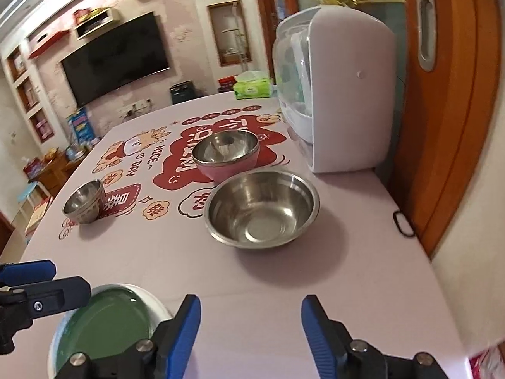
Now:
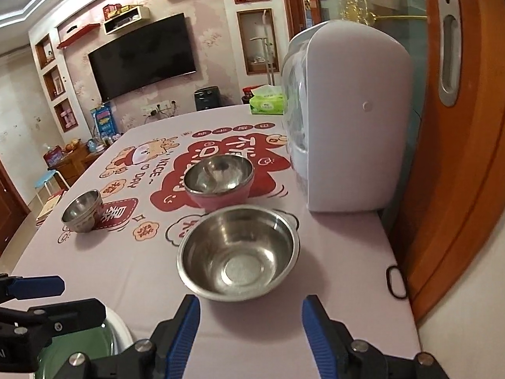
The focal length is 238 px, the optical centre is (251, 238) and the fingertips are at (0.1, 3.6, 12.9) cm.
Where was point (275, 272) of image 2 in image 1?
[296, 225]
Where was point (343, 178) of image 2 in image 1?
[344, 139]
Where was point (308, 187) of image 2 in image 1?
[313, 151]
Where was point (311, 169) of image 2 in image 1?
[316, 133]
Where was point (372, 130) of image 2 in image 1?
[366, 95]
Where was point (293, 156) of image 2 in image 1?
[295, 126]
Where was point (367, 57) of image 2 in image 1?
[358, 34]
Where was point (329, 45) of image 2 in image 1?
[326, 25]
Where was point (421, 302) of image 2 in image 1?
[428, 237]
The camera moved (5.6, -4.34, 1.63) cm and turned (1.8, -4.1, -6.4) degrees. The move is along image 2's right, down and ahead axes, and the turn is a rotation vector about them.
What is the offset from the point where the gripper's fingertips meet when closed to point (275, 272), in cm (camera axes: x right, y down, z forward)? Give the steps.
Same point in image 1: (296, 225)
Lens distortion: small
Without the rotation = (296, 225) rotated by (-1.8, 4.1, 6.4) degrees = (315, 238)
Disparity in x = 315 - 275 = 40 px
Pixels from centre = 315 - 251 = 64 px
Depth = (focal length * move right - pixels from centre * move ahead) / disparity = (238 * 5.6 - 64 * 1.63) / 40 = (1332.8 - 104.32) / 40 = 1228.48 / 40 = 30.7 cm
Right of the camera = (x - centre x) * depth / focal length = (275 - 251) * 30.7 / 238 = 3.1 cm
Down from the camera = (y - centre y) * depth / focal length = (272 - 238) * 30.7 / 238 = 4.4 cm
Offset = (right, down, depth) - fingertips = (3.1, 4.4, 30.7) - (0.1, 3.6, 12.9) = (3.0, 0.8, 17.8) cm
Between the fingers? no
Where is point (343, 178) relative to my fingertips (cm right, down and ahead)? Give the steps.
Same point in image 1: (344, 139)
Lens distortion: too large to triangulate
Estimated depth: about 29.9 cm
Right of the camera: about 12.6 cm
Down from the camera: about -8.2 cm
Offset = (right, down, depth) - fingertips = (12.6, -8.2, 29.9) - (0.1, 3.6, 12.9) = (12.5, -11.8, 17.0) cm
Between the fingers? no
